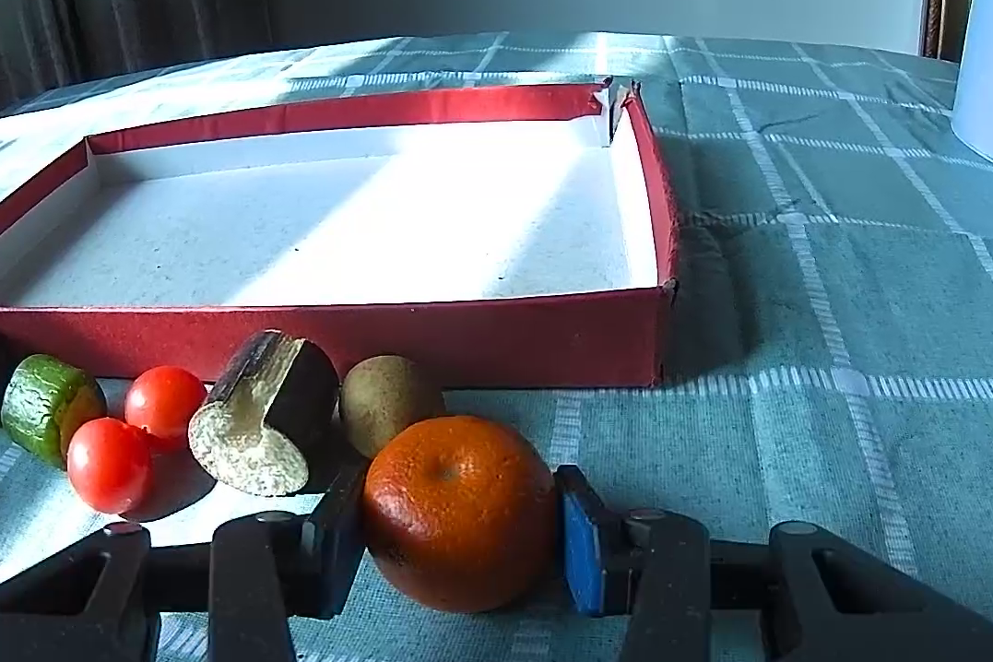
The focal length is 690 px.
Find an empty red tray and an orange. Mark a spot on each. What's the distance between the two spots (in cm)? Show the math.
Empty red tray: pixel (283, 320), depth ≈ 19.5 cm
Orange: pixel (458, 512), depth ≈ 11.8 cm
Difference in the image plane ≈ 6.1 cm
Depth difference = 19.5 - 11.8 = 7.7 cm
Total distance = sqrt(difference in the image plane^2 + depth difference^2) = sqrt(6.1^2 + 7.7^2) = 9.8 cm
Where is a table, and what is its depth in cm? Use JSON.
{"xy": [882, 350], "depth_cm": 19.8}
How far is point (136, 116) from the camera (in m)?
0.504
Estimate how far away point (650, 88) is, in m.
0.429
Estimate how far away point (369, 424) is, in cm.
17.6
